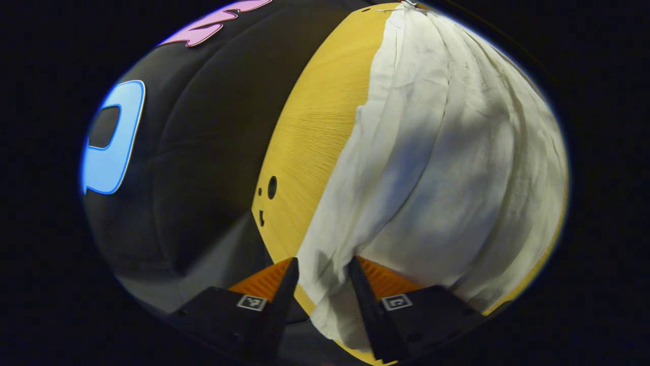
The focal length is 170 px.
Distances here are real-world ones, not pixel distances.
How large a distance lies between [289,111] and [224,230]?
421mm

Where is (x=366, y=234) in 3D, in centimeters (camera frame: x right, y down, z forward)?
(3.4, 4.4, 12.0)

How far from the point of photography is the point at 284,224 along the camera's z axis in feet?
0.842

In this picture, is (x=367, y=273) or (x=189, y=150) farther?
(x=189, y=150)

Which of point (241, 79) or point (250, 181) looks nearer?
point (241, 79)

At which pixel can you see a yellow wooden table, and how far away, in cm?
(315, 127), 23.9 cm

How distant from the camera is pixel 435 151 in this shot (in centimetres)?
9.0

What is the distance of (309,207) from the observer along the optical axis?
0.207 m

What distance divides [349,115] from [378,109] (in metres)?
0.051

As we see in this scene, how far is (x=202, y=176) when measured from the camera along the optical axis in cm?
30.2

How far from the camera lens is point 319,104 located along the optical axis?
245mm

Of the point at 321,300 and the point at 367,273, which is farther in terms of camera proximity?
the point at 321,300

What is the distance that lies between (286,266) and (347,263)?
0.179 feet

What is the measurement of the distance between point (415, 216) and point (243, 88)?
410mm

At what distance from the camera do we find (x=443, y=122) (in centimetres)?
8.3

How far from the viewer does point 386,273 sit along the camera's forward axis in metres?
0.096

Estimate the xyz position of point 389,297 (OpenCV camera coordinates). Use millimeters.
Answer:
(37, 71, 65)

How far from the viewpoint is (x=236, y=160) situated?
0.363 metres
